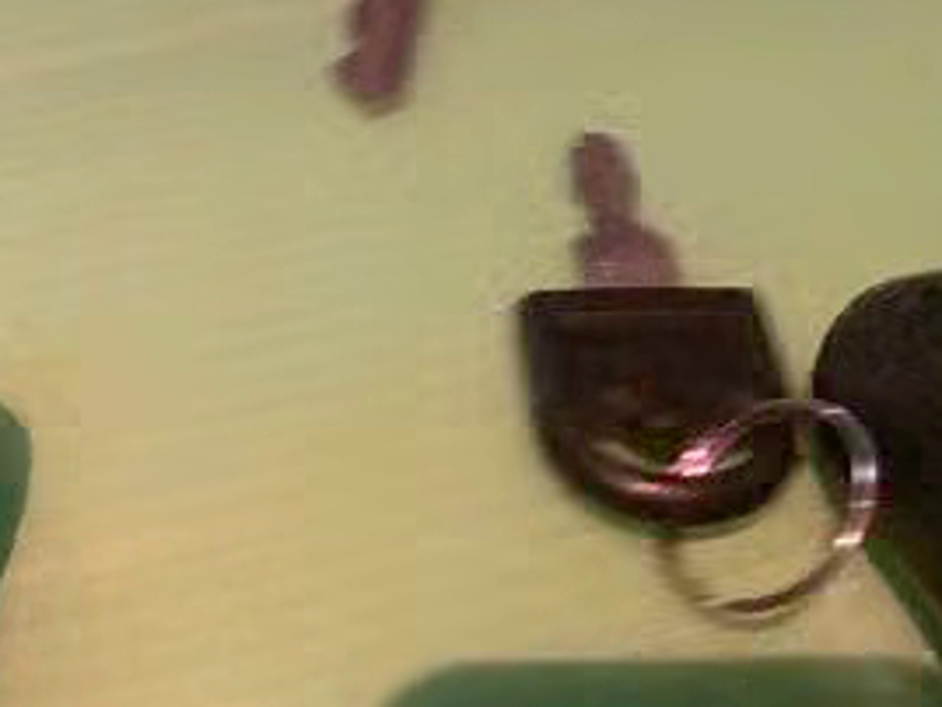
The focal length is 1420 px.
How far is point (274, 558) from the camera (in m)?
0.107
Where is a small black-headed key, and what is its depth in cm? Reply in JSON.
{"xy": [642, 362], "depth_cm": 11.4}
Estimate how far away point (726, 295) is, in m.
0.120
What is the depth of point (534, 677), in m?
0.102
